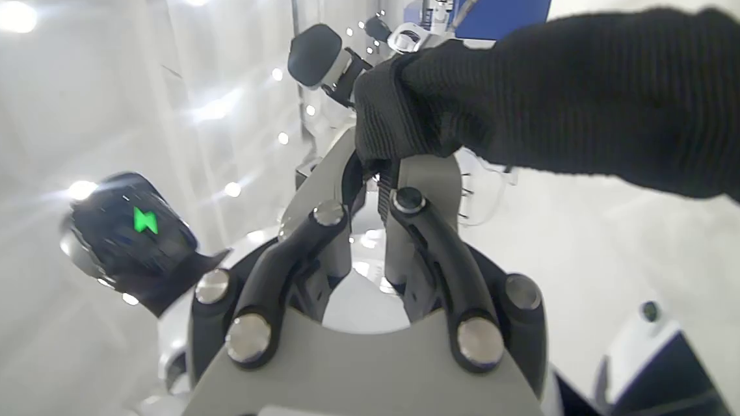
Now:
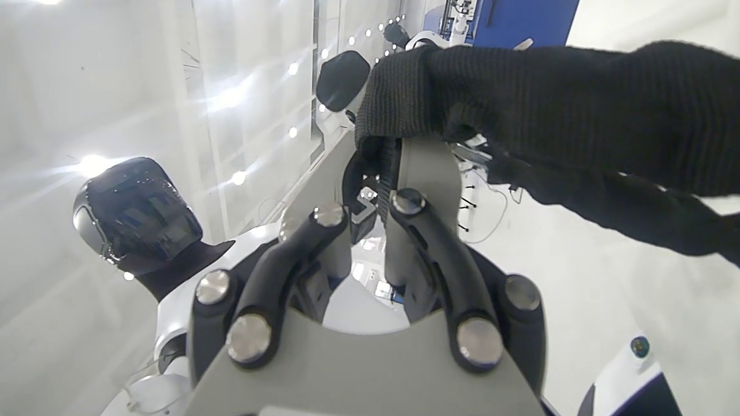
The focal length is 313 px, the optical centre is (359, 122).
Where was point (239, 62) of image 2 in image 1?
[222, 71]
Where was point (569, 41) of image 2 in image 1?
[550, 15]
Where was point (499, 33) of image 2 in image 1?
[480, 17]
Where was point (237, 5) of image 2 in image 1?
[214, 15]
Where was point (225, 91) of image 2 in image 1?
[211, 103]
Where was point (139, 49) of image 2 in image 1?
[118, 68]
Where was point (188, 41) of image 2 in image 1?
[168, 56]
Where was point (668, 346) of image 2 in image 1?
[689, 300]
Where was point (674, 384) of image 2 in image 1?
[697, 338]
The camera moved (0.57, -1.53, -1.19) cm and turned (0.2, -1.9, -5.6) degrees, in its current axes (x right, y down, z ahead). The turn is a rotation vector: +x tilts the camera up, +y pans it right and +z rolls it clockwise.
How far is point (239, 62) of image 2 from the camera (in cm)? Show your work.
In image 1: (222, 71)
Lens distortion: small
Without the rotation = (222, 71) rotated by (-0.2, 1.9, 5.6) degrees = (240, 60)
Parallax in y = 60 - 62 = -2 px, too small to triangulate
Depth by eye ~ 600.7 cm
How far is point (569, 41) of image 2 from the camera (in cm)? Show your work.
In image 1: (550, 15)
Lens distortion: small
Without the rotation = (550, 15) rotated by (-0.2, 1.9, 5.6) degrees = (574, 34)
Parallax in y = 34 - 41 = -7 px, too small to triangulate
Depth by eye ~ 72.9 cm
